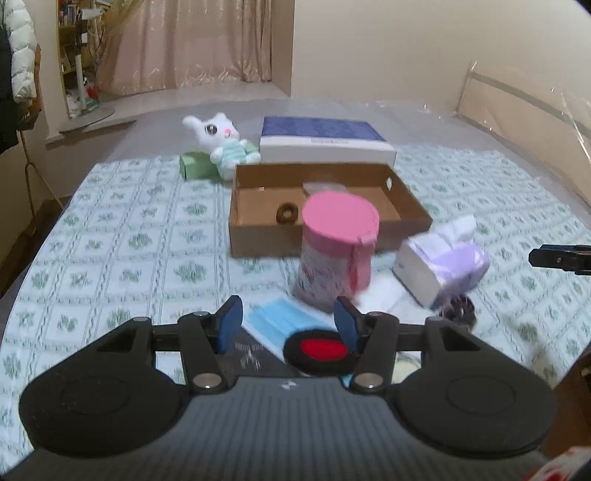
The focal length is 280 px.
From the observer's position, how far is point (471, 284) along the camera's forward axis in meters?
0.36

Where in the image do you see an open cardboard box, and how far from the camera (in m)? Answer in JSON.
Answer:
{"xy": [258, 236], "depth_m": 0.401}

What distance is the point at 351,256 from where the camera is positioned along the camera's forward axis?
0.29 metres

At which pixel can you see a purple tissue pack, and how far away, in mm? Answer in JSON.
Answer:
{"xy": [443, 262], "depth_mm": 340}

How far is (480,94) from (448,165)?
1.21 meters

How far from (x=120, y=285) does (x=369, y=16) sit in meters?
1.63

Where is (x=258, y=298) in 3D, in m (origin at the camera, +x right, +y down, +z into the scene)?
(-0.042, 0.088, 0.371)

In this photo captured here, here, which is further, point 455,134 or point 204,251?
point 455,134

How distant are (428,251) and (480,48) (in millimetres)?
1981

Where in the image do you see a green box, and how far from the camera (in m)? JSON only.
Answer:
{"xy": [197, 167], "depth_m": 0.609}

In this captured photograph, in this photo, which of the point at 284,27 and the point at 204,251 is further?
the point at 284,27

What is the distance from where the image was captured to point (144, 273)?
1.270ft

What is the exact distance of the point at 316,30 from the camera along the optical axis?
113.9cm

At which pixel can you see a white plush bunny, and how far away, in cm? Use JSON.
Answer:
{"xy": [224, 142], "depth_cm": 57.4}

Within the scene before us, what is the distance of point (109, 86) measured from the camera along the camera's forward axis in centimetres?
158.6

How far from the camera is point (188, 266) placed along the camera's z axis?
407 mm

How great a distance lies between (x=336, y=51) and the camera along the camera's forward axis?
1231 mm

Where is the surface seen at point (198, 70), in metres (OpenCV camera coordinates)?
(-0.683, -1.244, 1.746)

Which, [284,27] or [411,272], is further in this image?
[284,27]

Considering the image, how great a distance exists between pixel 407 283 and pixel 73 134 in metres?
1.69

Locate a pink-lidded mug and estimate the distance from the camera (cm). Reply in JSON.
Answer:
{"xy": [338, 251], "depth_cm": 29.1}

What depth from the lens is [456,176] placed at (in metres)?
0.70

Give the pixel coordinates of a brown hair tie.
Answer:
(288, 213)
